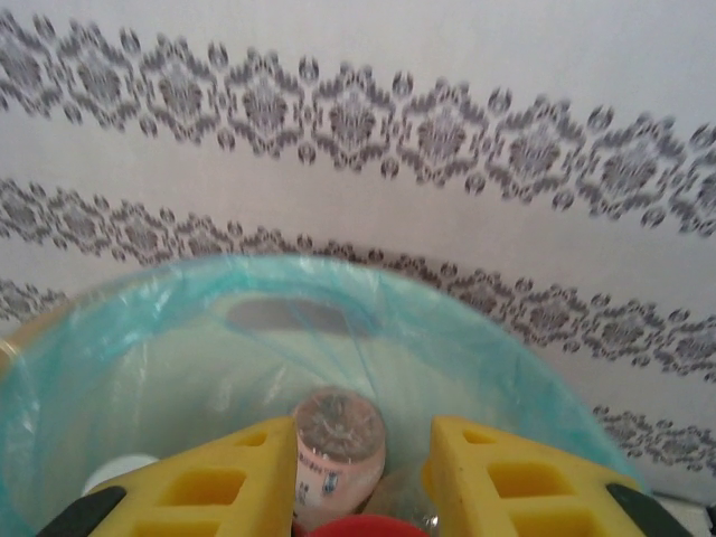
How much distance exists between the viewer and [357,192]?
321 mm

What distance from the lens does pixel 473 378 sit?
224 mm

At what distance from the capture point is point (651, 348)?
36.0cm

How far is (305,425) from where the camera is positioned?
10.12 inches

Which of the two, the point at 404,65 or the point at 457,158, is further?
the point at 457,158

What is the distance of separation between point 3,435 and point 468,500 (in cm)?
19.0

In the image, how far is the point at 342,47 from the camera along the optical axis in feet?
0.858

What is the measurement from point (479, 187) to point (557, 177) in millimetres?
50

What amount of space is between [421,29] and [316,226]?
158 millimetres

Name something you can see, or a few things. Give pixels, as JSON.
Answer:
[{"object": "pink-labelled plastic bottle", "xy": [339, 446]}]

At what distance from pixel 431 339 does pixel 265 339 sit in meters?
0.096

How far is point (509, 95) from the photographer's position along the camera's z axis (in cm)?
26.1

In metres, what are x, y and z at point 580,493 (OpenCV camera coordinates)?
(0.031, 0.031, 0.060)

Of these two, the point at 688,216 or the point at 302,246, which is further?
the point at 302,246

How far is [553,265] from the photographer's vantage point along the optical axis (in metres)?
0.329

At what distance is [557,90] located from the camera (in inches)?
9.99

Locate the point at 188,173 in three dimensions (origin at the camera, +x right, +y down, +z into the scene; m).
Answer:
(-0.131, -0.077, 0.338)

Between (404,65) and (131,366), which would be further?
(404,65)
